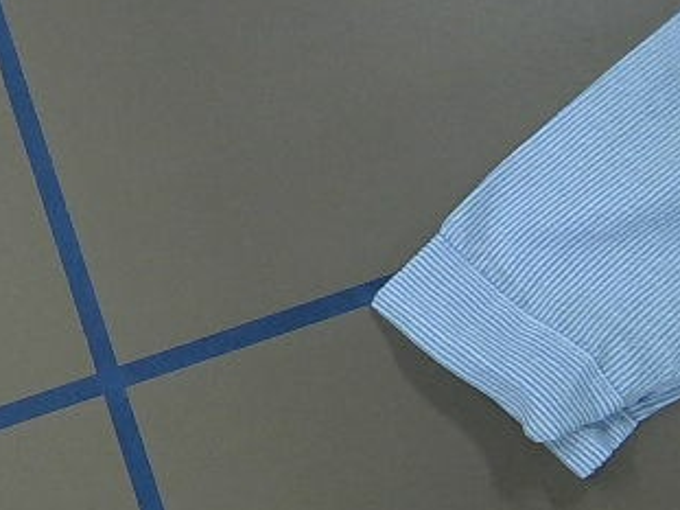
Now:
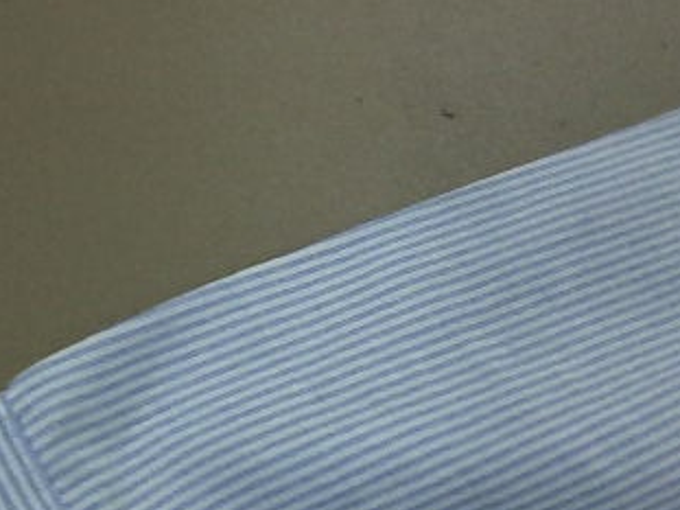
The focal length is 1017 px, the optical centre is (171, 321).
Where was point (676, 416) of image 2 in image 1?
out of view
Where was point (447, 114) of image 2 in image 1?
[587, 39]
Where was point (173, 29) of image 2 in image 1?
[449, 49]
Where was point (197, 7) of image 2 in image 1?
[456, 34]
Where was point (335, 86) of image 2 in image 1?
[530, 47]
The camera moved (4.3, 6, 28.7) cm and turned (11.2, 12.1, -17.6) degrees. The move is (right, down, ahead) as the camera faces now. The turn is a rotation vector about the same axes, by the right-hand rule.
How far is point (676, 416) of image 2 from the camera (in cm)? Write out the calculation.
In image 1: out of view, so can't triangulate
Depth by eye ≈ 20.5 cm
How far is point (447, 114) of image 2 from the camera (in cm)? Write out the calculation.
In image 1: (587, 39)
Lens distortion: small
With the camera's turn undone = (587, 39) rotated by (-11.2, -12.1, 17.6) degrees = (379, 348)
Shift in y = 348 − 114 = 234 px
Pixels from centre = 348 − 321 = 27 px
Depth = (focal length × move down − pixels from centre × move ahead) / shift = (1017 × 6 − 27 × 28.7) / 234 = (6102 − 774.9) / 234 = 5327.1 / 234 = 22.8 cm
